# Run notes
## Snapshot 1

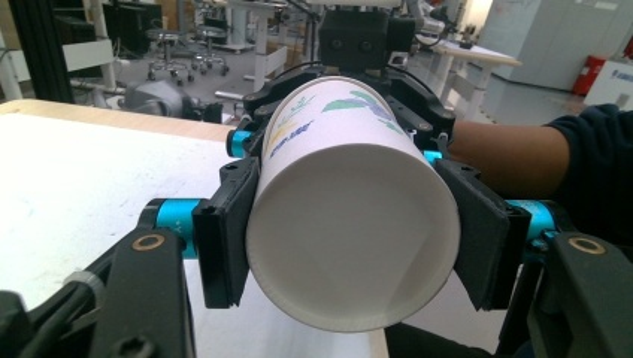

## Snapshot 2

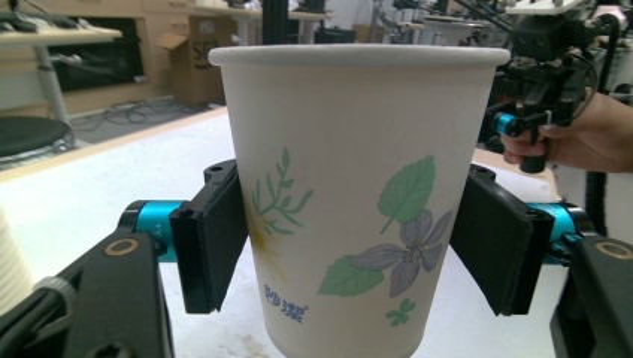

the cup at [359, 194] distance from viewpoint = 6.5 cm.
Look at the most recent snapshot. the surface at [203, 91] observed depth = 251.8 cm.
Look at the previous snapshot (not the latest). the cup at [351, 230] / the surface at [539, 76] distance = 579.5 cm.
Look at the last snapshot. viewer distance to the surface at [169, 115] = 235.3 cm.
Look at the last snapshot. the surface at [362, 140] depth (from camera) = 6.0 cm.
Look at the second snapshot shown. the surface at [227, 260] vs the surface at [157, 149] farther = The surface at [157, 149].
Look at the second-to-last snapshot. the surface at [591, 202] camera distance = 29.3 cm.
